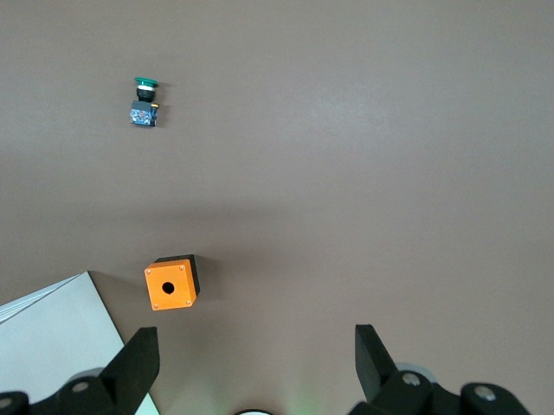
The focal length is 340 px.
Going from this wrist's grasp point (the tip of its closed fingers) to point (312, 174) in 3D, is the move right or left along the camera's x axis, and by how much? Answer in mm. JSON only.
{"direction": "right", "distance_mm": 71}

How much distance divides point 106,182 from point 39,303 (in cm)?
22.8

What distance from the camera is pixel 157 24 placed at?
56.8 cm

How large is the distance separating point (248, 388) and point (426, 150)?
582 mm

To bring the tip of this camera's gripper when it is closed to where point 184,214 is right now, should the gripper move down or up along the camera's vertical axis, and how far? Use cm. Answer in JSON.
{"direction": "up", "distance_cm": 4.9}

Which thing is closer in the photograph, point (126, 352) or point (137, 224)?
point (126, 352)

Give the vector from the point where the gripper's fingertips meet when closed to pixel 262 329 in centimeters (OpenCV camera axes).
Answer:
(-2.1, 18.0, 49.7)

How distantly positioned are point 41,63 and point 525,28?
0.834 meters

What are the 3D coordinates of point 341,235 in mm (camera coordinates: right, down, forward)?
(116, 50, 626)

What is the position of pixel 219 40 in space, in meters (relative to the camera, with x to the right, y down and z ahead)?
(-0.102, -0.290, 0.571)

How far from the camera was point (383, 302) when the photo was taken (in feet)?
2.123

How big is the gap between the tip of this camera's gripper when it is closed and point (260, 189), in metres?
0.460

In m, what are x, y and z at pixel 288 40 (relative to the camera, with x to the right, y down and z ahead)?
(0.017, -0.289, 0.570)

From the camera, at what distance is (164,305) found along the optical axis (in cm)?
58.9

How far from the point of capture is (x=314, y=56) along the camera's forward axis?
57.4 cm

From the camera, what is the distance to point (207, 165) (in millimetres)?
608

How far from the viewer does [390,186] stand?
60.9 cm

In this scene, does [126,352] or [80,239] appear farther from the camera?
[80,239]

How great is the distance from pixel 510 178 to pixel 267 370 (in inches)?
23.25

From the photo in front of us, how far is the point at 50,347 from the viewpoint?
0.493m

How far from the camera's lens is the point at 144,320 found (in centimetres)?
66.0

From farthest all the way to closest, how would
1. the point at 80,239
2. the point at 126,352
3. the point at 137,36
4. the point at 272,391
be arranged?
the point at 272,391 > the point at 80,239 > the point at 137,36 > the point at 126,352

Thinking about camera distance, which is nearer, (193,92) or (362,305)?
(193,92)

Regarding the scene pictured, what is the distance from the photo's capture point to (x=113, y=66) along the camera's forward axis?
22.88 inches

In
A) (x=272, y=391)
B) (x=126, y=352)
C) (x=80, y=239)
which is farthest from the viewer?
(x=272, y=391)

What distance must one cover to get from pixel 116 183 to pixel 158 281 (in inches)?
7.81

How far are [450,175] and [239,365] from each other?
54.9 cm
